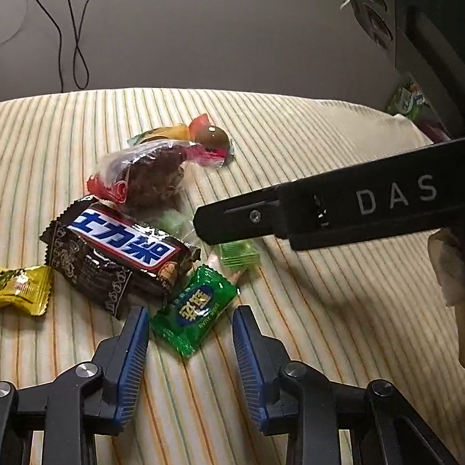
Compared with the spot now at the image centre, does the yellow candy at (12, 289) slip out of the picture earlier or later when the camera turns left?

later

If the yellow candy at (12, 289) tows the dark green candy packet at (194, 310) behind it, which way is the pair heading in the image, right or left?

left

